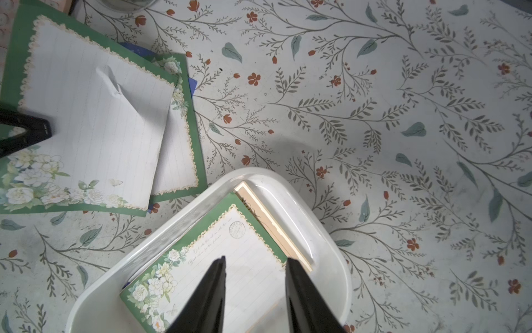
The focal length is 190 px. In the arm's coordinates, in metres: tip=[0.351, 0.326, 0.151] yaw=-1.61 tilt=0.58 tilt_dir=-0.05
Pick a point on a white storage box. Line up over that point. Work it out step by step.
White storage box: at (98, 313)
Where the gripper would land: (258, 222)
Offset right in the image ≈ -0.159 m
Offset up in the image ≈ -0.078 m
Image right, in the arm's axes = (cos(yaw), sin(yaw)) = (cos(-1.61), sin(-1.61)) = (-0.039, -0.999)
Image up, in the arm's axes = (-sin(yaw), cos(yaw)) = (0.999, -0.039)
Move = offset right × image right + offset up × image up = -0.159 × (-0.039, -0.999) + (-0.078) × (0.999, -0.039) = (-0.072, 0.162) m
Target = tip + move = (0.351, 0.326) + (-0.072, 0.162) = (0.279, 0.488) m
Length of the move = √((-0.072)² + 0.162²) = 0.177 m
Lined up before the move (within 0.02 m)? 0.177 ≥ 0.02, so no
